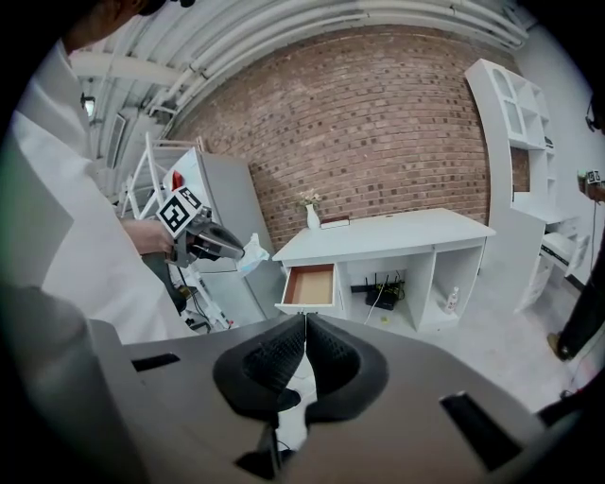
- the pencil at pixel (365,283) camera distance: not in the image
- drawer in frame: yes
